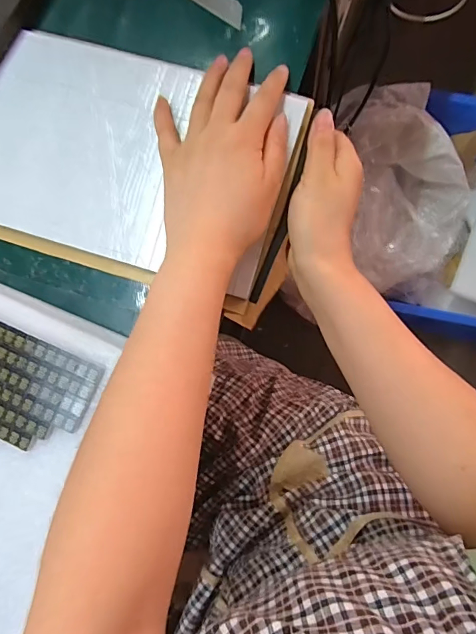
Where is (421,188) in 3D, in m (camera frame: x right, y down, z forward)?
(0.340, -0.237, 0.804)

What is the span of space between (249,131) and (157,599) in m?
0.279

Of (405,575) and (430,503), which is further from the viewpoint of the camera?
(430,503)

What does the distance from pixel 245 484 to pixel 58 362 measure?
0.710 feet

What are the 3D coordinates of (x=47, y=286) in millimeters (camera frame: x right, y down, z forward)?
(-147, -23, 333)

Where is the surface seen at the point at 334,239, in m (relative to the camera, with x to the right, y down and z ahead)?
(0.067, -0.053, 0.297)

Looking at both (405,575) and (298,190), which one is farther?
(298,190)

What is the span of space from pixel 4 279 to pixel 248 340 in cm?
58.3

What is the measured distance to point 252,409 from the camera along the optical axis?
1.450ft

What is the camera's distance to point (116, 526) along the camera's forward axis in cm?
20.0

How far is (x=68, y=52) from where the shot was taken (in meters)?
0.338

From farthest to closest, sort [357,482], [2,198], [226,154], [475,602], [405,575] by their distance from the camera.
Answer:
[357,482]
[2,198]
[226,154]
[405,575]
[475,602]

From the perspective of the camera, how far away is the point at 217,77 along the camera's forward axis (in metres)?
0.313

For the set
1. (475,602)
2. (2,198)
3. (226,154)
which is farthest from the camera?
(2,198)

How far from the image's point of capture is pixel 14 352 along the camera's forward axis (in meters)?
0.300

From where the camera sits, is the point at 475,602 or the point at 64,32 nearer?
the point at 475,602

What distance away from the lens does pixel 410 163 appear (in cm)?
76.7

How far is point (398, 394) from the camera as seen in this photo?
0.283m

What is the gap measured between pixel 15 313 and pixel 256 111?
0.219 metres

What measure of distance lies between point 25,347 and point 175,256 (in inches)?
4.89

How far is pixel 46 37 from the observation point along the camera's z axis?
0.341m

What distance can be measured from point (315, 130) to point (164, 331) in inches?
7.34

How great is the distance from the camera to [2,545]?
11.46 inches
